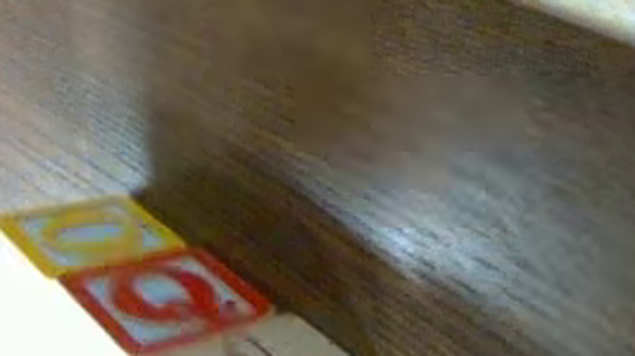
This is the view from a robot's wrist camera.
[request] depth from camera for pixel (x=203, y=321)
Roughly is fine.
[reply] It's 13cm away.
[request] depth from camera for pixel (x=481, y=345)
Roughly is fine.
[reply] It's 11cm away.
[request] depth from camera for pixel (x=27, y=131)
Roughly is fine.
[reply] It's 22cm away.
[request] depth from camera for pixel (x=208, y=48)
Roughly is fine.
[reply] It's 15cm away.
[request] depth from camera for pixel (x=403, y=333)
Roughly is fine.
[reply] It's 12cm away.
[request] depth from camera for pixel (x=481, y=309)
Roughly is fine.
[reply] It's 11cm away.
